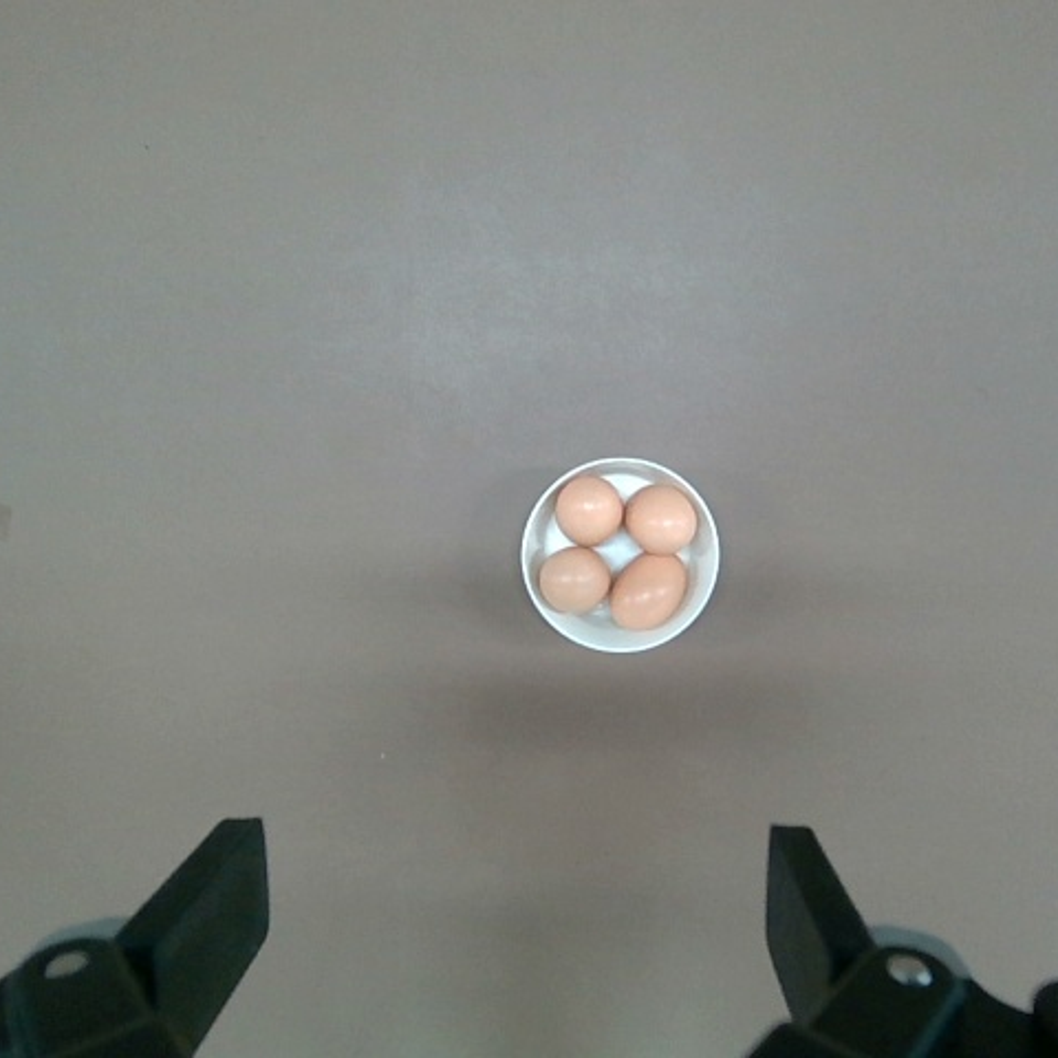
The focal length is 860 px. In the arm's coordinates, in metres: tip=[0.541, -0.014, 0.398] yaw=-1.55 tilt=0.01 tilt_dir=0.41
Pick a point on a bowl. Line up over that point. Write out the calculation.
Bowl: pixel (534, 563)
Spot straight below the gripper: (559, 570)
Gap right in the picture ≈ -0.016 m
Gap up in the picture ≈ 0.002 m
Picture right, in the arm's axes = (cos(yaw), sin(yaw)) = (cos(-1.55), sin(-1.55)) = (0.021, -1.000)
Picture up, in the arm's axes = (-sin(yaw), cos(yaw)) = (1.000, 0.021)
Move = gap right · picture right + gap up · picture up = -0.016 · (0.021, -1.000) + 0.002 · (1.000, 0.021) = (0.002, 0.016) m
New position = tip + move = (0.541, -0.014) + (0.002, 0.016) = (0.543, 0.002) m
Distance to move = √(0.002² + 0.016²) = 0.016 m
Already lined up (within 0.02 m)? 0.016 < 0.02, so yes
